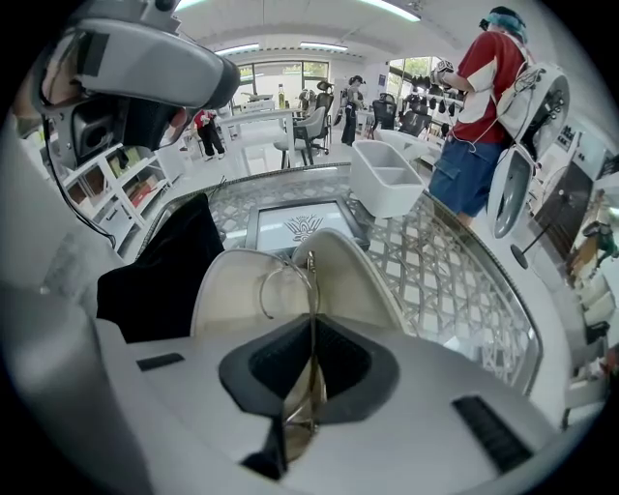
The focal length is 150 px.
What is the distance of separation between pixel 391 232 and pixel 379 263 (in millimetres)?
68

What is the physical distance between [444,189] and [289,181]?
82.6cm

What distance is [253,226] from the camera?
0.20 meters

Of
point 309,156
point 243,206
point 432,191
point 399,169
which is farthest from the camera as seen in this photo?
point 309,156

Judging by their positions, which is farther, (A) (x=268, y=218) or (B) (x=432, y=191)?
(B) (x=432, y=191)

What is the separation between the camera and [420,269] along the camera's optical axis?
0.18m

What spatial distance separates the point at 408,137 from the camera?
0.88 meters

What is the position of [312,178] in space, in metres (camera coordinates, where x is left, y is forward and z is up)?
(0.002, 0.319, 0.150)

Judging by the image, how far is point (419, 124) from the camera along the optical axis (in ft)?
4.81

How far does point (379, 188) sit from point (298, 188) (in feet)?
0.56

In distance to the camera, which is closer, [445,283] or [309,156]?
[445,283]

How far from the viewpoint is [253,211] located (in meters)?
0.22

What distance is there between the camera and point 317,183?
308mm

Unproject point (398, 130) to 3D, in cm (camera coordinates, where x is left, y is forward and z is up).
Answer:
(-138.3, 181.3, 184.9)

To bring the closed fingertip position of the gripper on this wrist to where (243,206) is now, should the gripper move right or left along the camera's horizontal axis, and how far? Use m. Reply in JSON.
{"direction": "left", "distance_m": 0.128}

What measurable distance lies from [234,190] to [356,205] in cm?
25.9

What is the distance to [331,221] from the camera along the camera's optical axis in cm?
20.3

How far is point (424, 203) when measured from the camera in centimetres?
27.1

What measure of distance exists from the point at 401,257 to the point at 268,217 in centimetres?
20.3

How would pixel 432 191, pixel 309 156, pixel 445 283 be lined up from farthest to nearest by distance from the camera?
pixel 309 156 > pixel 432 191 > pixel 445 283

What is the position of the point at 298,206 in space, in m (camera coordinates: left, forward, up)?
(0.024, 0.224, 0.058)

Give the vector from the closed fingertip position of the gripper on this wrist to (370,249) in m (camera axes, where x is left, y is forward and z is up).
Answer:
(-0.088, 0.093, 0.044)

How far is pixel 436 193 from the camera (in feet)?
2.16

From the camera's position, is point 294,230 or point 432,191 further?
point 432,191

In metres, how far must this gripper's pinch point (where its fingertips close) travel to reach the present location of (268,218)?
0.15

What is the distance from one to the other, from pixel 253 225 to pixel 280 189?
128 millimetres
